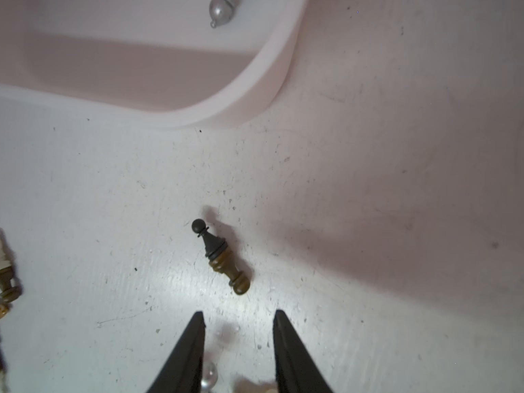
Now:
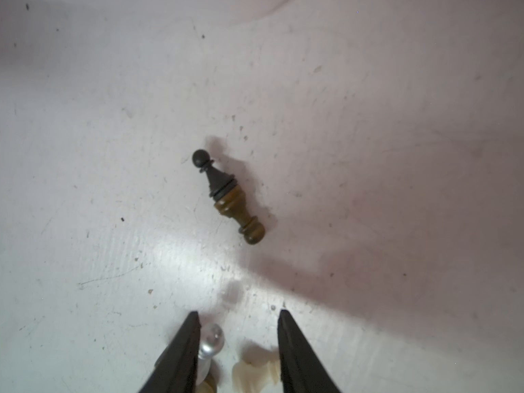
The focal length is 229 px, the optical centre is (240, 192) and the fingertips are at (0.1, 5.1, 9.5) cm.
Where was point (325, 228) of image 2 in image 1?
[298, 281]
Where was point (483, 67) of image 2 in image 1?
[407, 163]
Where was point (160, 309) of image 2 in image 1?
[165, 346]
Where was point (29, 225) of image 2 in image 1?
[58, 271]
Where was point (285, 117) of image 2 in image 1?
[263, 194]
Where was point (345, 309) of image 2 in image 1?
[317, 349]
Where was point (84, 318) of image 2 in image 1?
[101, 353]
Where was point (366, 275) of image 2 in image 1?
[332, 321]
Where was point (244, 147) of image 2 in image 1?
[233, 215]
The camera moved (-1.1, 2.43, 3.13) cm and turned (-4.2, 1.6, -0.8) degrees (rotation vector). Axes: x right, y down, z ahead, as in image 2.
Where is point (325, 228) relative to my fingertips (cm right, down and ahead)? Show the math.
Match in image 1: (298, 281)
Lens distortion: small
Without the rotation = (298, 281) rotated by (4.2, -1.6, 0.8) degrees = (289, 262)
Disparity in x = 289 - 325 = -36 px
Pixels from centre = 289 - 240 = 49 px
Depth = (focal length * move right - pixels from centre * move ahead) / disparity = (229 * (-1.1) - 49 * 3.13) / (-36) = (-251.9 - 153.37) / (-36) = -405.27 / (-36) = 11.3 cm
Right of the camera = (x - centre x) * depth / focal length = (325 - 240) * 11.3 / 229 = 4.2 cm
Down from the camera = (y - centre y) * depth / focal length = (228 - 192) * 11.3 / 229 = 1.8 cm
Offset = (right, down, depth) - fingertips = (4.2, 1.8, 11.3) - (0.1, 5.1, 9.5) = (4.1, -3.3, 1.8) cm
Would closing now pinch that exact spot? no
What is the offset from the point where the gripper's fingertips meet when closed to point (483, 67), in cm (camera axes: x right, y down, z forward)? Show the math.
Match in image 1: (407, 163)
Lens distortion: small
Without the rotation = (407, 163) rotated by (4.2, -1.6, 0.8) degrees = (400, 149)
Disparity in x = 400 - 483 = -83 px
Pixels from centre = 400 - 240 = 160 px
Depth = (focal length * move right - pixels from centre * move ahead) / disparity = (229 * (-1.1) - 160 * 3.13) / (-83) = (-251.9 - 500.8) / (-83) = -752.7 / (-83) = 9.1 cm
Right of the camera ~ 9.7 cm
Down from the camera ~ -4.6 cm
Offset = (right, down, depth) - fingertips = (9.7, -4.6, 9.1) - (0.1, 5.1, 9.5) = (9.6, -9.7, -0.4) cm
Would closing now pinch that exact spot? no
